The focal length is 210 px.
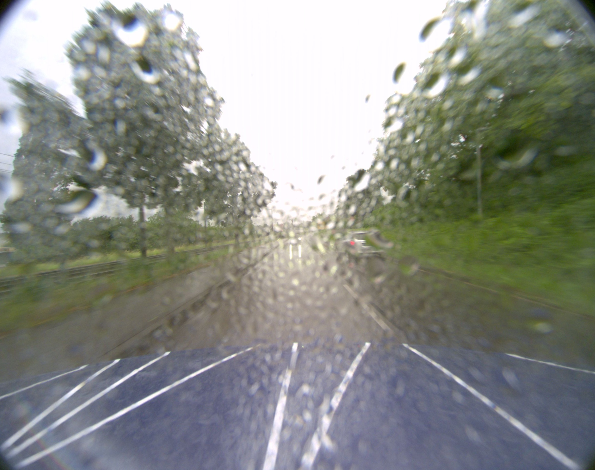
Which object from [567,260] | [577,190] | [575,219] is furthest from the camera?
[577,190]

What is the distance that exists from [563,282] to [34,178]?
77.5 metres

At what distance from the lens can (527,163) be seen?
45.9ft

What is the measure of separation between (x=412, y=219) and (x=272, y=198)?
1557 cm

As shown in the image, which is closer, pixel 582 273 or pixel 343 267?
pixel 582 273

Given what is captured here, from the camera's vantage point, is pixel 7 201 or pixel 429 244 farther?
pixel 7 201

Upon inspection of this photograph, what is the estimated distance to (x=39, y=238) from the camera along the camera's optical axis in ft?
157

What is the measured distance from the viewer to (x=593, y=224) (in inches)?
211

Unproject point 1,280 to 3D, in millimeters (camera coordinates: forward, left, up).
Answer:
(11728, 16412, -2499)

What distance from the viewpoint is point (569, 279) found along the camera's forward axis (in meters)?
4.91

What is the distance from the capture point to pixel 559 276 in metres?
5.10

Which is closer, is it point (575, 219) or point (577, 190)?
point (575, 219)

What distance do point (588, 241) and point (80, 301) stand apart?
11.3 meters

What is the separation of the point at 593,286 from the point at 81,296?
10702 millimetres

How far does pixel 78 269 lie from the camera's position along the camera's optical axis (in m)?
15.0

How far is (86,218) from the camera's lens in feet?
150

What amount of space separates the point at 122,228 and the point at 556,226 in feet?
200

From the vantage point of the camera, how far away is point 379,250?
8.22 meters

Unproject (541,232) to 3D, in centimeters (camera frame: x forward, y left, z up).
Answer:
(661, -751, 7)

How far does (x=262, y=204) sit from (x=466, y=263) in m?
14.3

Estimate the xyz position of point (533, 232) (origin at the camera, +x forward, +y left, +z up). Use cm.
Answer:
(699, -767, 8)

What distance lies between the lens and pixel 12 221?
1799 inches

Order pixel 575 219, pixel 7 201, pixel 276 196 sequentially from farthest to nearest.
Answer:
pixel 7 201 → pixel 276 196 → pixel 575 219
